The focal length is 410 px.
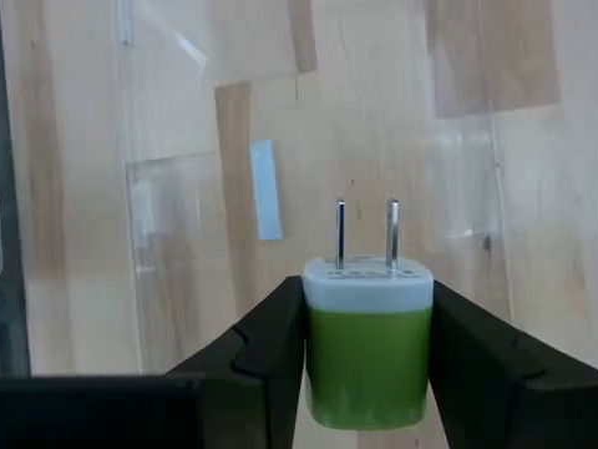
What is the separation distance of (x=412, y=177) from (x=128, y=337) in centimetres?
13.4

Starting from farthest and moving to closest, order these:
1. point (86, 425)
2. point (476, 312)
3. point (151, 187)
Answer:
point (151, 187)
point (476, 312)
point (86, 425)

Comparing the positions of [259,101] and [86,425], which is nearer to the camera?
[86,425]

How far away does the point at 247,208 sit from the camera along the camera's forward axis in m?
0.17

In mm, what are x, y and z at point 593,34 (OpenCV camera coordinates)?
(108, -69, 140)

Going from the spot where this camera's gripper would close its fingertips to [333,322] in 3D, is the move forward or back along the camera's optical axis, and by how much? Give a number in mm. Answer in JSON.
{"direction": "back", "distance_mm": 25}

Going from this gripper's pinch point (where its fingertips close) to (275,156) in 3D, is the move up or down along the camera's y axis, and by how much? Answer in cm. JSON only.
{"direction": "up", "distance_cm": 4.6}

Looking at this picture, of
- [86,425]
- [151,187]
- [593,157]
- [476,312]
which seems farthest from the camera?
[151,187]

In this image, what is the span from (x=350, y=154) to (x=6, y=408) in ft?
0.45

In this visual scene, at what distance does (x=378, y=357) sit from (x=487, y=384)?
23 millimetres

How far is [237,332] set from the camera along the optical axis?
74mm

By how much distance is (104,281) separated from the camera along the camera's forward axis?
0.18 metres

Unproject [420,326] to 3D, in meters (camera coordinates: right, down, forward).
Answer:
(0.026, 0.021, 0.084)

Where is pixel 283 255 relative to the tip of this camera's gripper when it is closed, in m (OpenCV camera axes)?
(-0.023, -0.007, 0.053)

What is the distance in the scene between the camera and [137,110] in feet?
0.58

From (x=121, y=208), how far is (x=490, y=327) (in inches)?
6.06

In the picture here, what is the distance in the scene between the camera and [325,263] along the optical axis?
0.10 meters

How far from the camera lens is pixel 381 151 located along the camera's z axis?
0.15 m

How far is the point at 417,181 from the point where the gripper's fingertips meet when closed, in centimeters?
6.3

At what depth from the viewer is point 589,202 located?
13.9 cm

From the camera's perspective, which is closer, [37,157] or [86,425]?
[86,425]

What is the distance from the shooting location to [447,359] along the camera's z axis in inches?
3.19

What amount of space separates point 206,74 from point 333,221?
0.08 m

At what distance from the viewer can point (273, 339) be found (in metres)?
0.07

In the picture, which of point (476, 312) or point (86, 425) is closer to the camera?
point (86, 425)

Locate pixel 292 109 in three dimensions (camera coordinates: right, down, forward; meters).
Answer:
(-0.002, -0.046, 0.162)

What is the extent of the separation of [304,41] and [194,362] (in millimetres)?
138
